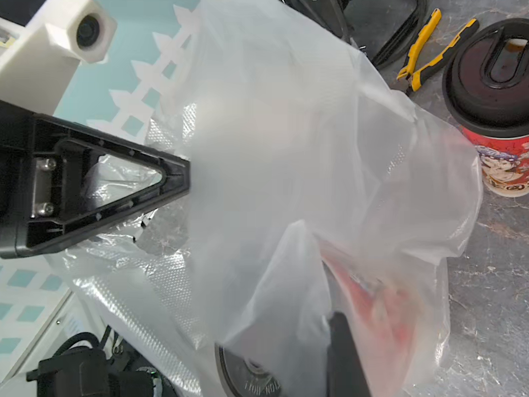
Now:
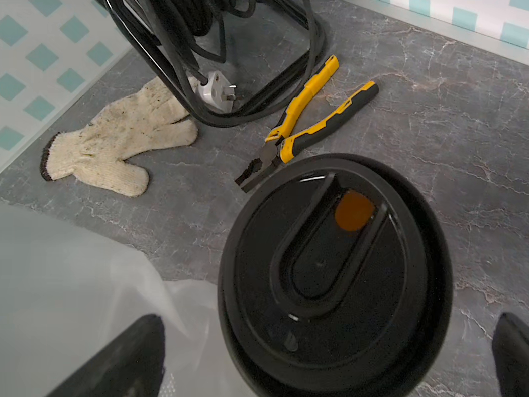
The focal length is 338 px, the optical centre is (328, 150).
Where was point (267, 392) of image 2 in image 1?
[489, 127]
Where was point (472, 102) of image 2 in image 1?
out of view
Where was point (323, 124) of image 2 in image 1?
[440, 57]
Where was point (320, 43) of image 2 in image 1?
[424, 2]
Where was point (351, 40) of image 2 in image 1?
out of view
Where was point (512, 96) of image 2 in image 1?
out of view
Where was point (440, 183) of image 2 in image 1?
out of view
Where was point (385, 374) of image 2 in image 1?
out of view
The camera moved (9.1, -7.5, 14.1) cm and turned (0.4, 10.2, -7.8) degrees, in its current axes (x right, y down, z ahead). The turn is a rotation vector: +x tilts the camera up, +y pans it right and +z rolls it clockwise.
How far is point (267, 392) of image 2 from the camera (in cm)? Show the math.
In image 1: (489, 127)
Lens distortion: small, but non-square pixels can throw off triangulation
Depth by eye ≈ 11.2 cm
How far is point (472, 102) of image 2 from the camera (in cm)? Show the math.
In image 1: out of view, so can't triangulate
Depth by eye ≈ 33.8 cm
